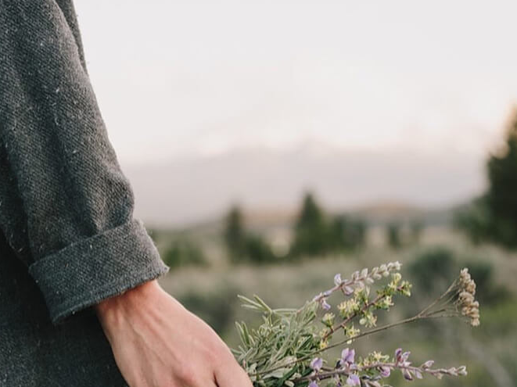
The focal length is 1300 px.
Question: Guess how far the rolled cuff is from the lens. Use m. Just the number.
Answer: 1.27

